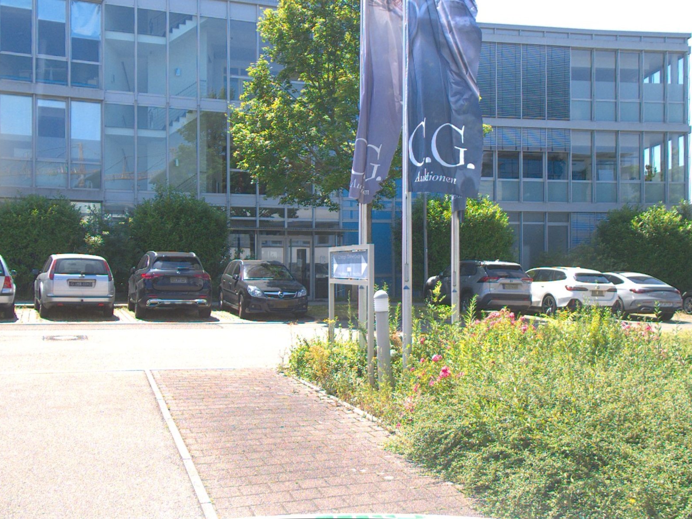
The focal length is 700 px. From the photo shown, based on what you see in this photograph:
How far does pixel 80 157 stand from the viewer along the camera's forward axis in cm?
2599

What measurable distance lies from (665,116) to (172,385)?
30851mm

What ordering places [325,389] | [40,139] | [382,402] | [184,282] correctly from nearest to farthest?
[382,402] → [325,389] → [184,282] → [40,139]

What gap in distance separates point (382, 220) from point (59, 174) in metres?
13.1

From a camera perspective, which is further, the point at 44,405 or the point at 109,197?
the point at 109,197

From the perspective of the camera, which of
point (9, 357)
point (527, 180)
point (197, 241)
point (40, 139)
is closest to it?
point (9, 357)

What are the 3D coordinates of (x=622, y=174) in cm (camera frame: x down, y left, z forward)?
(-439, -1484, 3779)

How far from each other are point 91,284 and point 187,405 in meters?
10.4

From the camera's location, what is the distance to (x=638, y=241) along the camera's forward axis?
28384 millimetres

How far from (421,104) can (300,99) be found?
13.2m

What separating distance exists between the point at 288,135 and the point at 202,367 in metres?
10.5

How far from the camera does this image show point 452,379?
20.0 ft

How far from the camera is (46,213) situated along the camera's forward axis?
21791 millimetres

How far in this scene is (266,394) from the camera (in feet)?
26.3

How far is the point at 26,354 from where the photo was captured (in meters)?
11.1

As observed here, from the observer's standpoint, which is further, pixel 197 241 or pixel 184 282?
pixel 197 241

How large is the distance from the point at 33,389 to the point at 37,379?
2.52 feet

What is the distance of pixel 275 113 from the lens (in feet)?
71.2

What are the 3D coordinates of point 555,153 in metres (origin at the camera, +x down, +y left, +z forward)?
(-4.91, -10.16, 34.11)

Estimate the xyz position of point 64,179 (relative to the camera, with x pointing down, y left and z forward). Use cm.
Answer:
(-283, 1045, 2575)

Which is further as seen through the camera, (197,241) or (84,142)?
(84,142)

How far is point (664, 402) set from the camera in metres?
4.16

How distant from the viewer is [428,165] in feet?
26.6
